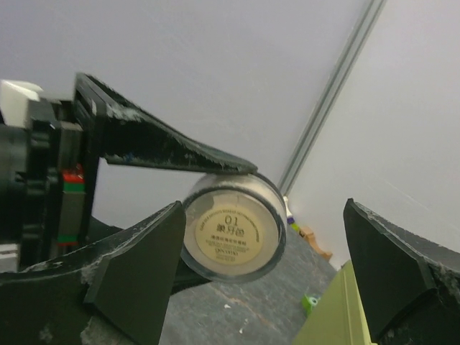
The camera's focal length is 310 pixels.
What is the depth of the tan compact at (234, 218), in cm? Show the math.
Physical size: about 6.0 cm
Edges: (232, 282), (236, 176)
Size in the image = sqrt((236 - 232)^2 + (282 - 176)^2) = 106 px
Distance = focal length * physical size / size in the image = 310 * 6.0 / 106 = 17.5 cm
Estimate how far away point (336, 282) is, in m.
0.411
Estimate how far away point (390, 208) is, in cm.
68.0
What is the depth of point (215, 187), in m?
0.158
